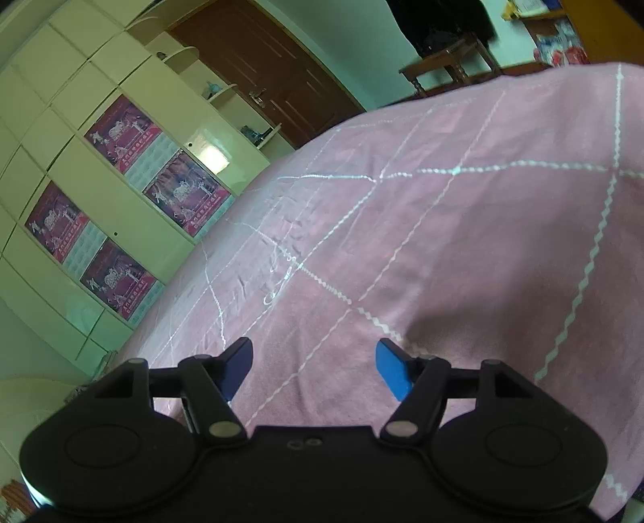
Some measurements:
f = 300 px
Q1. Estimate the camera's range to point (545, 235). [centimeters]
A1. 13.3cm.

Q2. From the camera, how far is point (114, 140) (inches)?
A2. 60.3in.

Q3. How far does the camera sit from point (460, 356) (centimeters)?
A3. 13.7cm.

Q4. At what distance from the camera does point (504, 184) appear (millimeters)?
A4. 184mm.

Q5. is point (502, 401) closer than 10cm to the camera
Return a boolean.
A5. True

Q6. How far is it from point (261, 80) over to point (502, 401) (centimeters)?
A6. 309.4cm.

